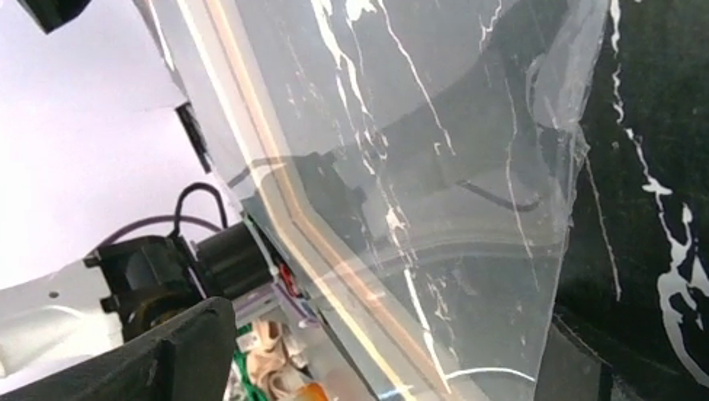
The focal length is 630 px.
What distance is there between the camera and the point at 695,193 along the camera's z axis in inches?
3.42

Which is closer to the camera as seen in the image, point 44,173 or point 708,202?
point 708,202

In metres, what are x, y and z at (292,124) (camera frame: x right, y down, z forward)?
(-0.027, -0.034, 0.293)

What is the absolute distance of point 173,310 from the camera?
52.0cm

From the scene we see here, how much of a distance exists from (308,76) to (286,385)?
35.61 inches

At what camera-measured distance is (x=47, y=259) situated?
81.8cm

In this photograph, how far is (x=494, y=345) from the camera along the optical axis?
188mm

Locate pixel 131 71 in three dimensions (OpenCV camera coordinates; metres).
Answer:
(-0.256, -0.148, 0.763)

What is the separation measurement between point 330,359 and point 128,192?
0.352 meters

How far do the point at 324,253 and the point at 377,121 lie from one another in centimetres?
13.1

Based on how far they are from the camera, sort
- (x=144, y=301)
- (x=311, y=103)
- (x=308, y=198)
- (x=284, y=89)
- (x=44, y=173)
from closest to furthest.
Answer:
(x=311, y=103) → (x=284, y=89) → (x=308, y=198) → (x=144, y=301) → (x=44, y=173)

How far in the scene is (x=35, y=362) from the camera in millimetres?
481

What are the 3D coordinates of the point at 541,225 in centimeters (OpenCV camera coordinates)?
(4.0, 0.5, 13.1)

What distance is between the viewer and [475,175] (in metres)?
0.150

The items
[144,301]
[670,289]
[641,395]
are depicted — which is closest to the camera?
[641,395]

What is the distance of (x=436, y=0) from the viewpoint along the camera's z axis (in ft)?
0.425

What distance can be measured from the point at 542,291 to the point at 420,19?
0.068 meters

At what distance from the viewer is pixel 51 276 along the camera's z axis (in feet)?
1.635

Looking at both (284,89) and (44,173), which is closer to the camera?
(284,89)

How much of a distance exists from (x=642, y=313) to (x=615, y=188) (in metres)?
0.026

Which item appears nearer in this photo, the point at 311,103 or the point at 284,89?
the point at 311,103

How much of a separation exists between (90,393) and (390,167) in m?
0.128

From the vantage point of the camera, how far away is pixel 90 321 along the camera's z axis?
487 millimetres
